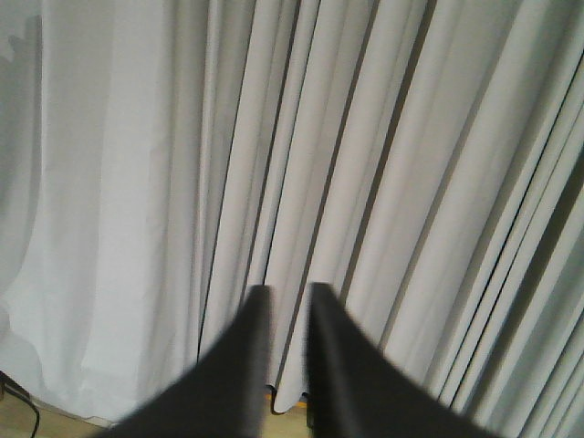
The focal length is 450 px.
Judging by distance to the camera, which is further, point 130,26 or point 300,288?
point 300,288

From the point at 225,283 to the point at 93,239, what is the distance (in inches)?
13.01

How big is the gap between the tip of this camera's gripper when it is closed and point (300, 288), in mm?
1086

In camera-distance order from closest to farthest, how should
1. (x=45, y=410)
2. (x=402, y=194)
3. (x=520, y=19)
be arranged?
1. (x=520, y=19)
2. (x=402, y=194)
3. (x=45, y=410)

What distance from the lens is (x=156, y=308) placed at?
1102 millimetres

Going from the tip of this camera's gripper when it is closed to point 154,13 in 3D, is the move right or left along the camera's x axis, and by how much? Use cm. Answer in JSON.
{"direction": "left", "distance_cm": 26.5}

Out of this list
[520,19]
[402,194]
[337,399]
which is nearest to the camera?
[337,399]

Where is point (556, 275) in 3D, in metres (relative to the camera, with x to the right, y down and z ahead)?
(0.601, 0.164, 1.048)

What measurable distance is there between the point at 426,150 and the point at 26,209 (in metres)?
0.93

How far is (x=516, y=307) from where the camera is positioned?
110.4 cm

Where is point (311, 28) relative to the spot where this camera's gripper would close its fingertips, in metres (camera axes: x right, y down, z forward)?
(0.036, -0.381, 0.791)

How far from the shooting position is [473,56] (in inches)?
36.40

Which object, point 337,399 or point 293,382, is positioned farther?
point 293,382

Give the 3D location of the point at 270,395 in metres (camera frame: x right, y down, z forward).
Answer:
(-0.070, 0.583, 1.379)

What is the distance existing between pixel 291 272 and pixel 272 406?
0.48 meters

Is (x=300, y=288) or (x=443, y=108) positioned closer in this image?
(x=443, y=108)

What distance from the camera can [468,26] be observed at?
2.957 ft

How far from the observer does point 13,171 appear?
1.04 m

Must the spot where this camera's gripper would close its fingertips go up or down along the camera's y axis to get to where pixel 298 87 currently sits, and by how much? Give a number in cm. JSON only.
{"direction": "up", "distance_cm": 27.5}

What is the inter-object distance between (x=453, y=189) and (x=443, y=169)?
0.05m

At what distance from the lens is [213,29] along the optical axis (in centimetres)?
91.9

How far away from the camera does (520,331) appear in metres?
1.10

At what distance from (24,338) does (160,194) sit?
493 millimetres

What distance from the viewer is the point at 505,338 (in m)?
1.13

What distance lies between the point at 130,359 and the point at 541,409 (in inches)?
41.26

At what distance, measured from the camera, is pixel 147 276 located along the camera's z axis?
41.10 inches

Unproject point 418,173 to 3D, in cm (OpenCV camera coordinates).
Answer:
(28.4, -6.8, 103.4)
